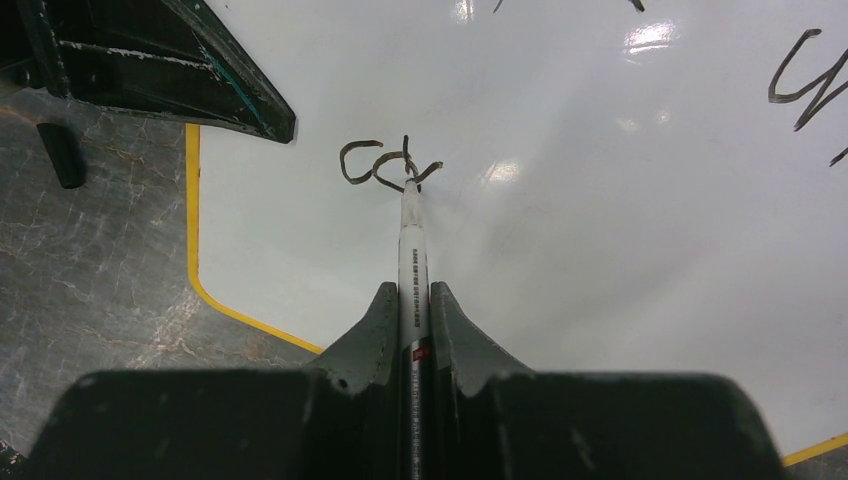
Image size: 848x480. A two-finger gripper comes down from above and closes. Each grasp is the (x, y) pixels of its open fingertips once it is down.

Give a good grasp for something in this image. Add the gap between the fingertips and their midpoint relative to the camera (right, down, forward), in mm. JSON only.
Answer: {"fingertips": [[38, 165], [92, 149]], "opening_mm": 33, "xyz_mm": [-228, -54, 274]}

